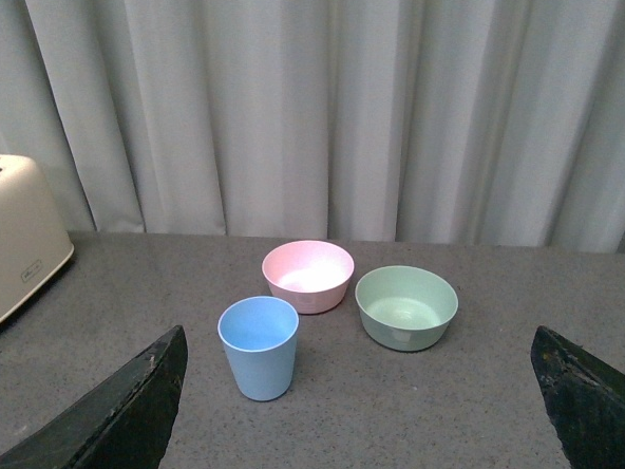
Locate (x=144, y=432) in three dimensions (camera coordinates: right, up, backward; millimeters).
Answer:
(-32, -38, -79)

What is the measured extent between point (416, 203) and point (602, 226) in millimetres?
299

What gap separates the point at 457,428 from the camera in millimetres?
391

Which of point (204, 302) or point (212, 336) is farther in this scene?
point (204, 302)

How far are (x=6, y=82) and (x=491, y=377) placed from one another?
0.73 metres

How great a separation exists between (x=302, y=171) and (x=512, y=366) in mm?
386

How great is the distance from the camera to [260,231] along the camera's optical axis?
2.375 feet

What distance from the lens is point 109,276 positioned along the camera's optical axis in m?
0.62

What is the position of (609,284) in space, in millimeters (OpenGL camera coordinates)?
(423, -71, -588)

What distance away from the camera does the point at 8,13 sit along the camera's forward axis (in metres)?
0.55

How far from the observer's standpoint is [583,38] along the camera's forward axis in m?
0.54

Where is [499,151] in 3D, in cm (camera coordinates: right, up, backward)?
(29.6, 13.1, -66.1)

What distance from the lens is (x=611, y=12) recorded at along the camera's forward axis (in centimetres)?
52.0

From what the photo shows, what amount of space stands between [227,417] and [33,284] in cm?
34.7

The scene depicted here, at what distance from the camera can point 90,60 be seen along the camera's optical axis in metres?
0.58

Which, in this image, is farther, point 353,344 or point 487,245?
point 487,245

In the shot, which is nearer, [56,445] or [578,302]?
[56,445]

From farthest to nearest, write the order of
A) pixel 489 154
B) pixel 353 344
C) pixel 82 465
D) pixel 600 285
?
1. pixel 489 154
2. pixel 600 285
3. pixel 353 344
4. pixel 82 465

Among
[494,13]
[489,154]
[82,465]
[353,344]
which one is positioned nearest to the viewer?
[82,465]

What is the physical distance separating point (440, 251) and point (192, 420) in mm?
446

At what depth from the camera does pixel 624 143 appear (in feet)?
1.99

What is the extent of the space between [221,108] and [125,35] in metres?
0.16

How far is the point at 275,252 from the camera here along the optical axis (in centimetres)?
58.4
